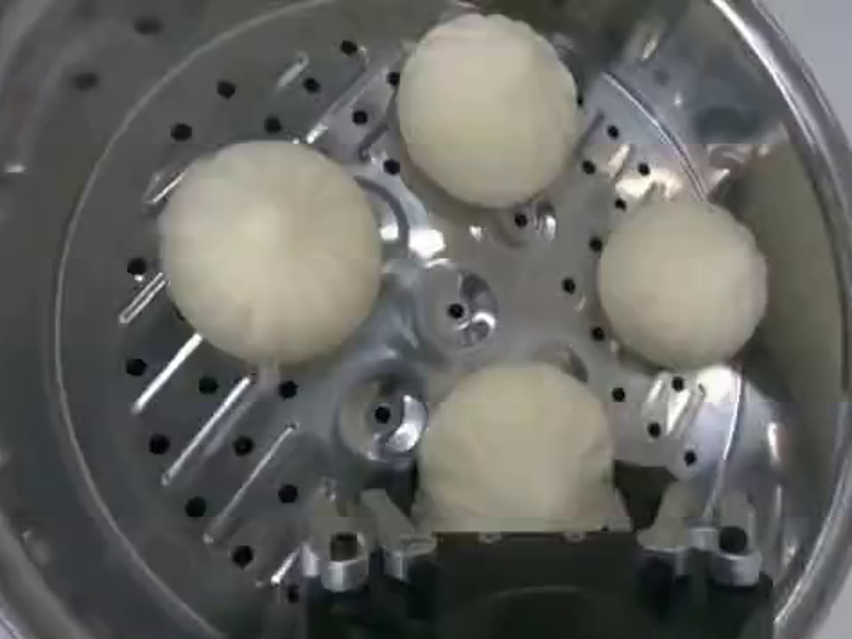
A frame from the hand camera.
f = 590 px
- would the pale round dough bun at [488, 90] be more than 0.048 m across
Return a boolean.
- True
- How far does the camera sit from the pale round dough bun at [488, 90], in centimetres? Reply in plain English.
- The distance between the lens and the pale round dough bun at [488, 90] is 20.7 cm.
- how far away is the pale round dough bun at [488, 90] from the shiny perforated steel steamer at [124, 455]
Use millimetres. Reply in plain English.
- In the real scene, the shiny perforated steel steamer at [124, 455] and the pale round dough bun at [488, 90] are separated by 175 mm, point to point.
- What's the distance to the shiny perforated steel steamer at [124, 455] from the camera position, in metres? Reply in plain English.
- Relative to the camera, the shiny perforated steel steamer at [124, 455] sits at a depth of 0.192 m.
